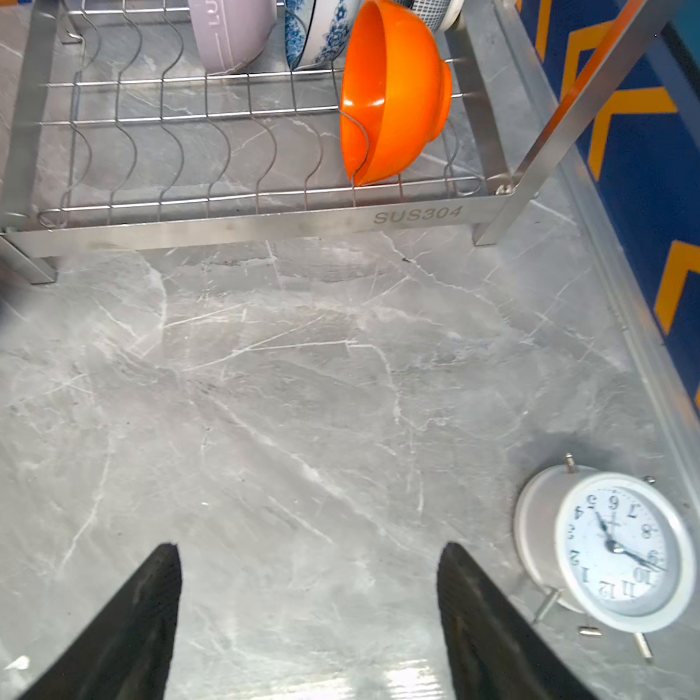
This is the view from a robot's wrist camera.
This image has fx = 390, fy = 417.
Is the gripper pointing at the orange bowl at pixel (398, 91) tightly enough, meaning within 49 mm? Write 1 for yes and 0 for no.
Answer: 0
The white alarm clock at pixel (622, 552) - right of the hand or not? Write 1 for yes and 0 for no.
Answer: 1
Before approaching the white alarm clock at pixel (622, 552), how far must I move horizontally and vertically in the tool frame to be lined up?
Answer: Aligning the claw with the white alarm clock at pixel (622, 552) in gripper coordinates takes 184 mm right and 119 mm down.
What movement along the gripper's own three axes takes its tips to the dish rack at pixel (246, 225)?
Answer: 48 mm left, 32 mm up and 225 mm forward, relative to the hand.
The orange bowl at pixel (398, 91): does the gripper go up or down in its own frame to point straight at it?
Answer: For pointing at the orange bowl at pixel (398, 91), the required vertical shift in the gripper's frame is up.
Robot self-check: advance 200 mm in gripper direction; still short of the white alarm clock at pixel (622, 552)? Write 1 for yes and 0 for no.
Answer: 0
